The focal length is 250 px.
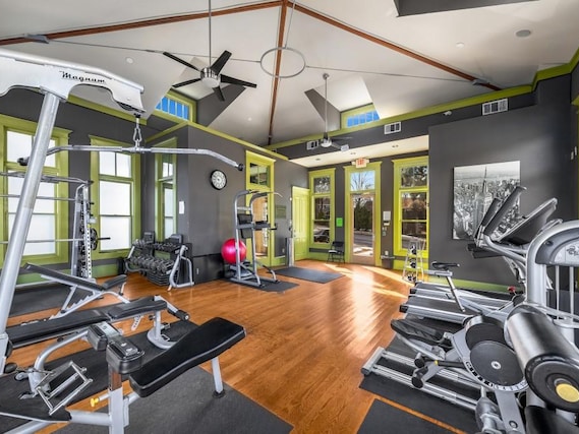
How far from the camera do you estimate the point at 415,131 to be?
5.78 metres

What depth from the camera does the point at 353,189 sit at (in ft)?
25.9

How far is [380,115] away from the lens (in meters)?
6.20

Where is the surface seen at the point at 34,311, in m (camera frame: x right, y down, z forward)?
(-3.43, 1.27, 3.34)

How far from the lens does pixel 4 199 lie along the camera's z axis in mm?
4369

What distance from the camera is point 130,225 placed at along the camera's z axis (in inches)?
239

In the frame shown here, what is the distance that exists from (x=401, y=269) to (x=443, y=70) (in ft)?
15.1

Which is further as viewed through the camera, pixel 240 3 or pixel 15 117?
pixel 15 117

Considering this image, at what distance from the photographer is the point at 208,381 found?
78.9 inches

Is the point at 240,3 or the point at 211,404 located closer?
the point at 211,404

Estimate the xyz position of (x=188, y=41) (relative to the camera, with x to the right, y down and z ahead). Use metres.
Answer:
(-1.69, -2.96, 4.23)

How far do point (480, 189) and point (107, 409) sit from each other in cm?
599

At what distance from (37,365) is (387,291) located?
4.63m

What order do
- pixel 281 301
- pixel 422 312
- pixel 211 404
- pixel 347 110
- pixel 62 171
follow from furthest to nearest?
pixel 347 110 → pixel 62 171 → pixel 281 301 → pixel 422 312 → pixel 211 404

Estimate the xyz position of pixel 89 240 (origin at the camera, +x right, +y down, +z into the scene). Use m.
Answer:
(-2.85, 0.33, 3.55)

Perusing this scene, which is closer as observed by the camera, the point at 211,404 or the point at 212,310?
the point at 211,404

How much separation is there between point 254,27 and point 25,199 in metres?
4.40

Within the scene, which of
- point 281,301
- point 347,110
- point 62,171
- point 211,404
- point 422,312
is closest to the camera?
point 211,404

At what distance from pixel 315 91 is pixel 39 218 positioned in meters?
6.70

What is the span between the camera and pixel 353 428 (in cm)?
159

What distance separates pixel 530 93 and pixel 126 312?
6936 millimetres

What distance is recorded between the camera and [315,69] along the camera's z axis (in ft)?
17.4

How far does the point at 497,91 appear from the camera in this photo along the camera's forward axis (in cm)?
491
